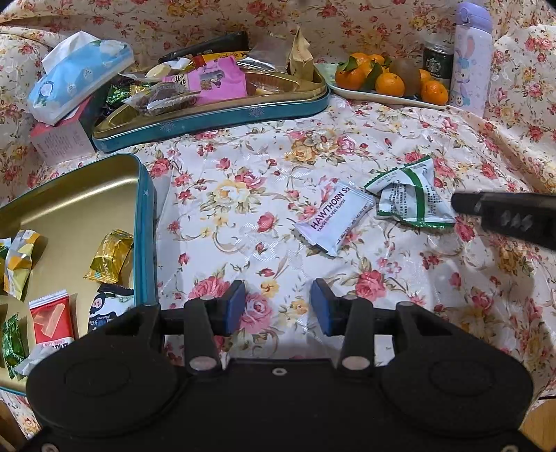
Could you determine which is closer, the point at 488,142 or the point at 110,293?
the point at 110,293

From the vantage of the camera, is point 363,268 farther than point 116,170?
No

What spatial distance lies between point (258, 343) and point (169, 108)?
24.0cm

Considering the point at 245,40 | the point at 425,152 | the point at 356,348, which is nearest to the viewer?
the point at 356,348

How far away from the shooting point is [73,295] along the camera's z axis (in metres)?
0.157

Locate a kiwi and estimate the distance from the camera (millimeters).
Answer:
[409,75], 284 millimeters

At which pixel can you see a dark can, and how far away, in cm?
[436, 64], 29.5 cm

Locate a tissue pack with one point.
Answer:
(76, 73)

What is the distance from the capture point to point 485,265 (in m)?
0.164

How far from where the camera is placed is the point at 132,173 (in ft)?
0.704

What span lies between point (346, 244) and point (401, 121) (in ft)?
0.629

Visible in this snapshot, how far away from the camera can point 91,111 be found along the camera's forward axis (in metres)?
0.241

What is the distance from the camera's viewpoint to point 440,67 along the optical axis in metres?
0.295

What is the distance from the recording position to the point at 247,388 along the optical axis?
53mm

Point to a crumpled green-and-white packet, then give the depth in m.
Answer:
(410, 193), 0.180 m

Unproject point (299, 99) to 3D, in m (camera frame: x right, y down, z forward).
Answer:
(0.020, -0.140, 0.261)

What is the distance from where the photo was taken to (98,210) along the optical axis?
20.3cm

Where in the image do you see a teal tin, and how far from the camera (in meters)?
[144, 223], 0.168 meters

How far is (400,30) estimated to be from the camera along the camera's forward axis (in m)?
0.296

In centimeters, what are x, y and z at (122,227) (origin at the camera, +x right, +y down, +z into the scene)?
(-13.6, 0.1, 19.2)

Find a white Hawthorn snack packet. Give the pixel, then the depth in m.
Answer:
[334,217], 0.181 m

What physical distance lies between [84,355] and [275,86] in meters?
0.302

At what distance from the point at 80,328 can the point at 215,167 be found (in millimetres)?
185
